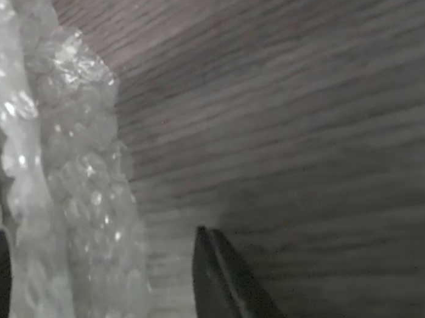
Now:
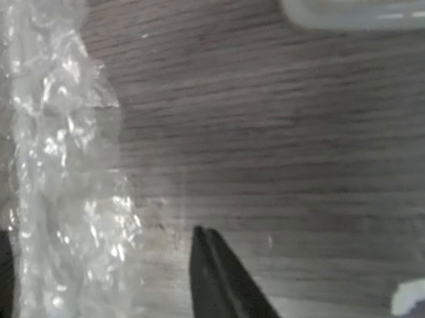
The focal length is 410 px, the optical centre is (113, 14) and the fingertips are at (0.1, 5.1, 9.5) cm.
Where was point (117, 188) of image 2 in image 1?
[118, 168]
